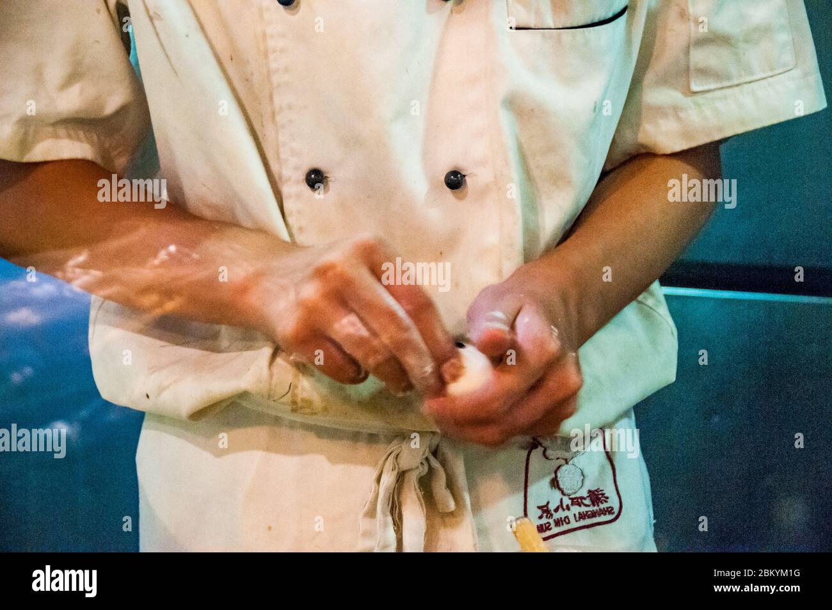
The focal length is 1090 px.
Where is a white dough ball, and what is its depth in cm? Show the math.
Position in the image: (471, 372)
Edge pixels: (458, 395), (481, 352)
Size in the image = √((481 − 458)² + (395 − 352)²) = 49 px
Actual size ≈ 3.8 cm
Depth = focal length × actual size ÷ size in the image = 1090 × 3.8 ÷ 49 = 84.5 cm
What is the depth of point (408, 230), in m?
0.902
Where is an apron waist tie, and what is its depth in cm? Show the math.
Position in the image: (404, 495)
Edge pixels: (381, 551), (429, 432)
Size in the image = √((429 − 381)² + (551 − 432)²) = 128 px
Actual size ≈ 10.8 cm
Depth = focal length × actual size ÷ size in the image = 1090 × 10.8 ÷ 128 = 92.0 cm
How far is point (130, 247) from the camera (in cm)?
90.2
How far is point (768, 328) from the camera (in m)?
1.195
